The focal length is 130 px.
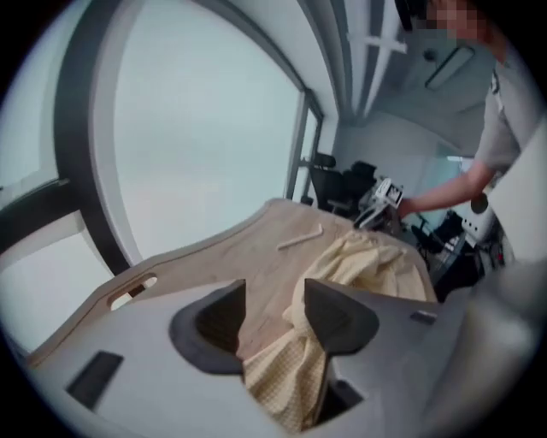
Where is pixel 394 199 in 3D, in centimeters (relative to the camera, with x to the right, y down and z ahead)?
(37.3, -5.6, 31.5)

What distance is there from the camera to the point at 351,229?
49.5cm

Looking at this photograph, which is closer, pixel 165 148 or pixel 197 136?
pixel 165 148

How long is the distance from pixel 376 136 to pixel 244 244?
11.610ft

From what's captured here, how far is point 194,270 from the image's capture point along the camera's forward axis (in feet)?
0.762

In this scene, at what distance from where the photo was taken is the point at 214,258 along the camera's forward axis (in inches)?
10.73

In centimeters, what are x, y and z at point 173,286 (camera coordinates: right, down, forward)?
(-19.2, 13.0, 19.0)

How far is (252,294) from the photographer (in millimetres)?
214

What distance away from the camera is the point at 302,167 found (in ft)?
6.167

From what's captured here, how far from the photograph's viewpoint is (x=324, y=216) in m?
0.574

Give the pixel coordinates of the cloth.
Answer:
(367, 265)

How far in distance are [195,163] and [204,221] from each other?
1.098 feet

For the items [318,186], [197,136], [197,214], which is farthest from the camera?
[318,186]

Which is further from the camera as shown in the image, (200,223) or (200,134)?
(200,223)

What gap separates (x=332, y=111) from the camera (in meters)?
1.555

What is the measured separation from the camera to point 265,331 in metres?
0.160

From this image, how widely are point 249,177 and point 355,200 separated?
1.499 m

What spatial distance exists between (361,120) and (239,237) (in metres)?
3.240
